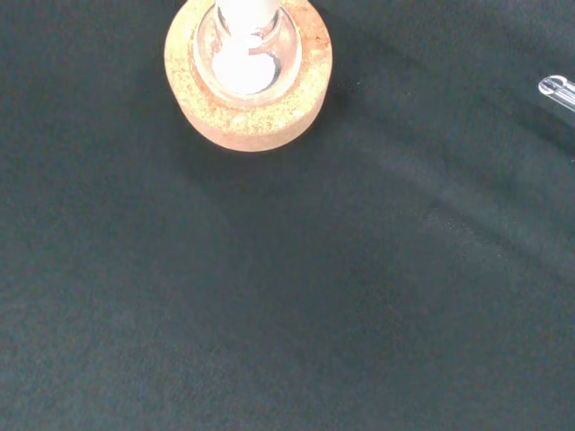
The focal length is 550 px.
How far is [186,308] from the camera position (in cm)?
26.7

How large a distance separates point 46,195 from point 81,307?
5.8cm

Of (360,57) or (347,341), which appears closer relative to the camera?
(347,341)

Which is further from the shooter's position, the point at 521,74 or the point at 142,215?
the point at 521,74

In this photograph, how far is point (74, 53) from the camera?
284mm

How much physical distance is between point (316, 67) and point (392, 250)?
0.097 m

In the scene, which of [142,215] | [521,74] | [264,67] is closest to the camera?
[264,67]

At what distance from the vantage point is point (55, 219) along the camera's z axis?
271mm

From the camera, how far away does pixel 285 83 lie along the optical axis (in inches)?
10.12

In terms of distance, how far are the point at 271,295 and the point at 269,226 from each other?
3.4 centimetres

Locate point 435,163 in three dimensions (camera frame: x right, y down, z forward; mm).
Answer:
(75, -27, 285)

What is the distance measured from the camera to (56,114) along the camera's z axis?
27.9cm

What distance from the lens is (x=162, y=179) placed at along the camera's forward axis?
0.276 m

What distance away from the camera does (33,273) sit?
0.873ft

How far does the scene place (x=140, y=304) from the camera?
0.266m

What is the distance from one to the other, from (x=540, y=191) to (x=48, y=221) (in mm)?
248

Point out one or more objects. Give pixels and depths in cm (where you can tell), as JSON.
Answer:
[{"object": "flask", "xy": [247, 56], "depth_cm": 24.3}, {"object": "cork ring", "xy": [251, 124]}, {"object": "funnel stem", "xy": [247, 13]}]

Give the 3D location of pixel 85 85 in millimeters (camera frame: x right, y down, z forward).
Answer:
(-104, -67, 282)
